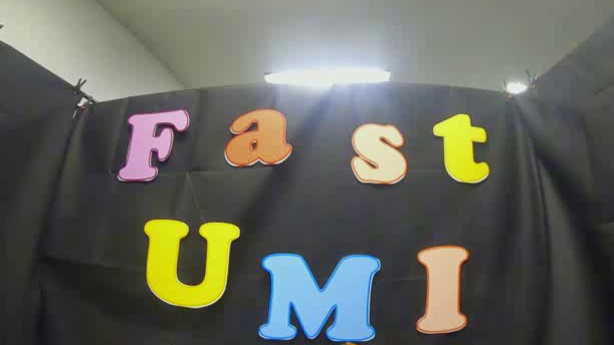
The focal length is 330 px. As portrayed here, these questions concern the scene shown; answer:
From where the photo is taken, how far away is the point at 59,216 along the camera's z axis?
0.906m

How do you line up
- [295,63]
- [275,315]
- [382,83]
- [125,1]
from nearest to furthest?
1. [275,315]
2. [382,83]
3. [125,1]
4. [295,63]

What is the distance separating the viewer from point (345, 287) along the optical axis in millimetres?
830

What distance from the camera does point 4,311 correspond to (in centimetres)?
65.0

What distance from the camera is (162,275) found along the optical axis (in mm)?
851

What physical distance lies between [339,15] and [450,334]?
234.0 centimetres

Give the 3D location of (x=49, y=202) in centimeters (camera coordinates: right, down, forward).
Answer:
(-95.5, 8.8, 91.6)

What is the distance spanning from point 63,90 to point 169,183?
706mm

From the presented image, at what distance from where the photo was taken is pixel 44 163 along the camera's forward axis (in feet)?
3.007

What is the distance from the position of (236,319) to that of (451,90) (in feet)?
4.027

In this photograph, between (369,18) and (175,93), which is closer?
(175,93)

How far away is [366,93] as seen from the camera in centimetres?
116.3

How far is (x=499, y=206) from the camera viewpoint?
914 mm

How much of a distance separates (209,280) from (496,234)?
0.899m

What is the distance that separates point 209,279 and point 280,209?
317mm

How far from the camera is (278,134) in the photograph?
1.044 metres

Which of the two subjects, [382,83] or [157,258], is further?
[382,83]

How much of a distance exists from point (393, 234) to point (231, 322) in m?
0.550

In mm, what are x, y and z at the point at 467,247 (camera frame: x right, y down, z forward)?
(493, 232, 859)

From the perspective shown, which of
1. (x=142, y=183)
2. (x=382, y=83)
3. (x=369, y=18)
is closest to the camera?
(x=142, y=183)

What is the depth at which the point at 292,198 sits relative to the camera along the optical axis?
3.136ft

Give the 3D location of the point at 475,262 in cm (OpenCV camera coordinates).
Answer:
(51.7, 27.8, 83.3)
